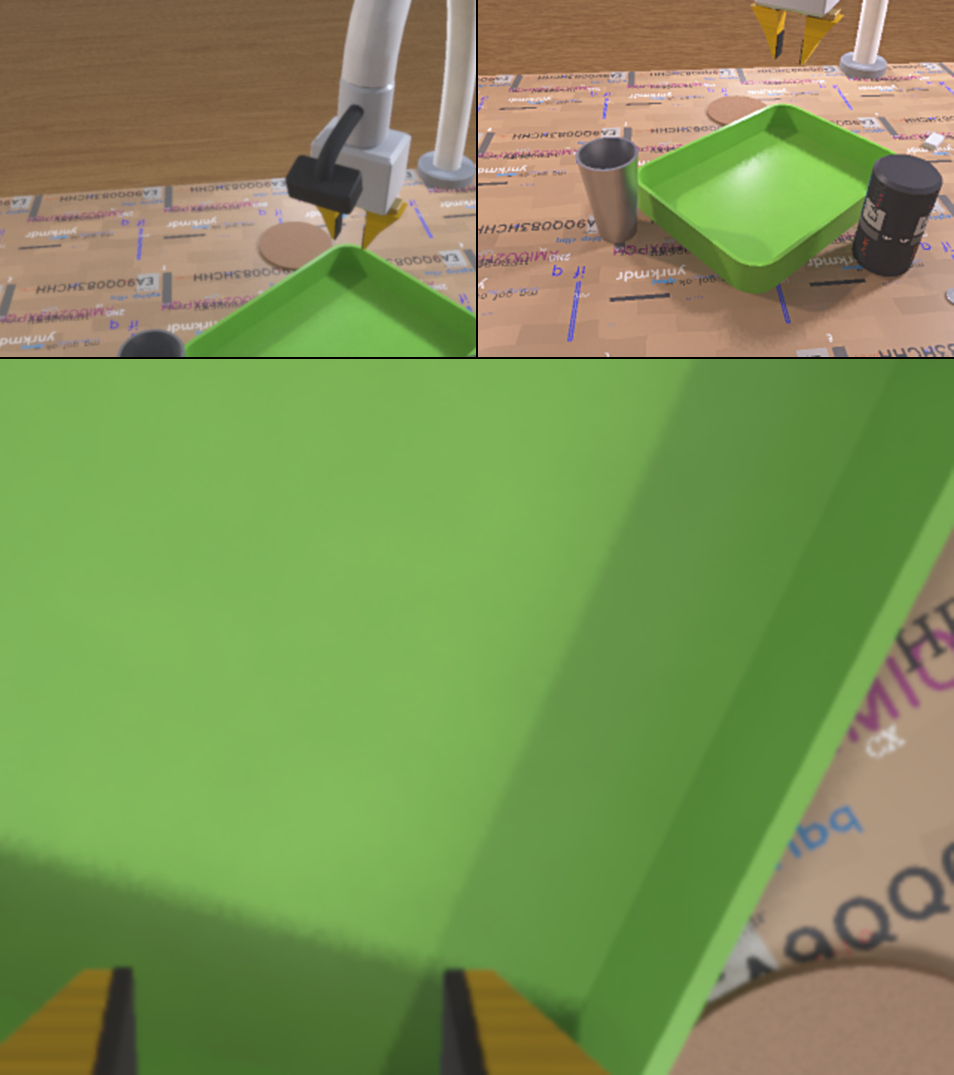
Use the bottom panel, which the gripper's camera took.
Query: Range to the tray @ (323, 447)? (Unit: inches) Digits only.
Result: 11.4
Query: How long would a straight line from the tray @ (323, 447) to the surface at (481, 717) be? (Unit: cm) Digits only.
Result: 6.9
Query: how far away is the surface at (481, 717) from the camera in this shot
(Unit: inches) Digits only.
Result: 12.5
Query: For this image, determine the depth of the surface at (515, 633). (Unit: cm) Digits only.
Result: 31.1
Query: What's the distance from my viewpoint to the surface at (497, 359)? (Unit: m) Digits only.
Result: 0.286
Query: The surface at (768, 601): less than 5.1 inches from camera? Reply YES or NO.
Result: NO
